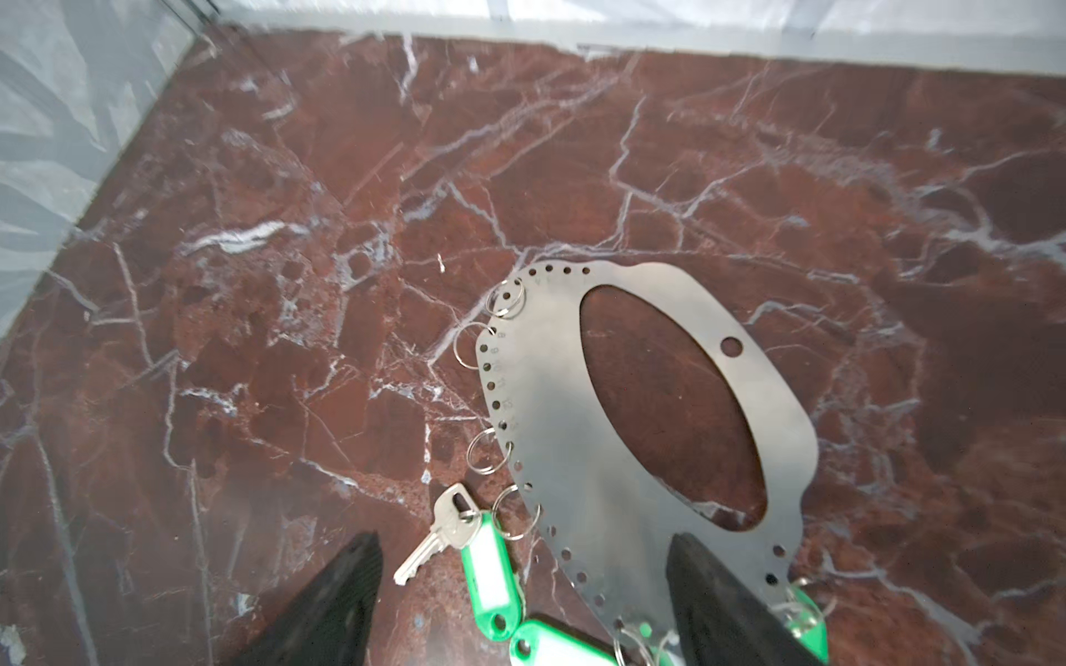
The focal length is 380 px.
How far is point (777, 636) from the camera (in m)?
0.061
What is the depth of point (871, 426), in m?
0.146
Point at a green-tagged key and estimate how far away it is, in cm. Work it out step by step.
Location: (497, 600)
Edges: (467, 581), (513, 571)
Size in pixels = √((513 - 467)² + (581 - 571)²) = 47 px
Real size ≈ 2.2 cm
Depth = focal length × real size / size in pixels = 380 × 2.2 / 47 = 17.8 cm
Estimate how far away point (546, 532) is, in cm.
16.1
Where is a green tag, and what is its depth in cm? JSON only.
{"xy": [542, 646], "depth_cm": 15.6}
